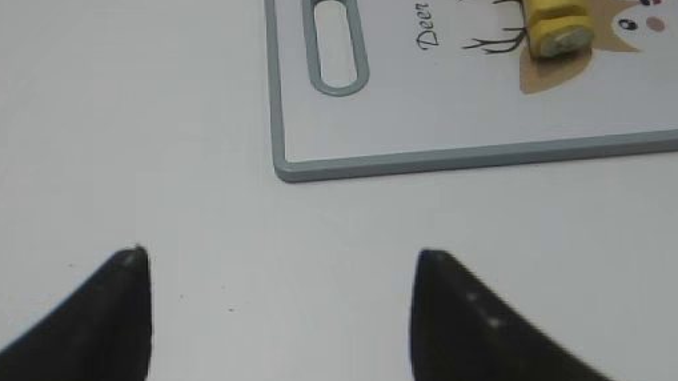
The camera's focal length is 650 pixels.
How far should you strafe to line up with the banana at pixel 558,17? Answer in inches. About 7.1 in right.
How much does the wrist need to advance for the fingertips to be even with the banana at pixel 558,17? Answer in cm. Approx. 31.3 cm.
